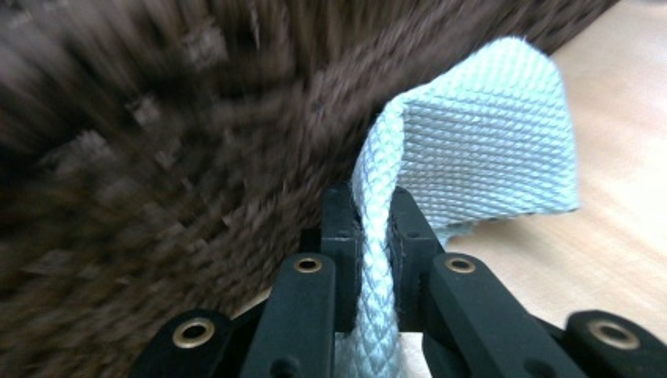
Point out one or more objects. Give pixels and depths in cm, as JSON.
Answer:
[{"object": "pale woven cloth", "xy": [490, 150], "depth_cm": 10.5}]

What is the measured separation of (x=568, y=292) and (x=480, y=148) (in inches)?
3.07

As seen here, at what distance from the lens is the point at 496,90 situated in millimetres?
94

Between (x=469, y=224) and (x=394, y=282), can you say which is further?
(x=469, y=224)

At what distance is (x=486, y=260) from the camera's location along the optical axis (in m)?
0.144

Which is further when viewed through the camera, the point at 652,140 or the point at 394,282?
the point at 652,140

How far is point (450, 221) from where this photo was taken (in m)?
0.132

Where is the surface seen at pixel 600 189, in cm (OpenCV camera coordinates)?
(12.1, 0.1, 15.4)

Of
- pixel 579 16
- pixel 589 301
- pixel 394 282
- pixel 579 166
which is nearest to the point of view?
pixel 394 282

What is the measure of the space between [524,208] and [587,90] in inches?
4.30

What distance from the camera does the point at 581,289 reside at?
135mm

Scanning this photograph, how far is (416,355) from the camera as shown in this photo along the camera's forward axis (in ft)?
0.370

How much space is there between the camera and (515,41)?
0.098 meters

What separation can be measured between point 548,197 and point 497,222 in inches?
1.49

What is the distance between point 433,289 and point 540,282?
3.75 inches

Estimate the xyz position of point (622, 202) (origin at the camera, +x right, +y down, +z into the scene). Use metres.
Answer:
(0.128, 0.006, 0.150)

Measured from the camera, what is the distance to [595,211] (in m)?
0.149

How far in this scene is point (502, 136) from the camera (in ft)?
0.332
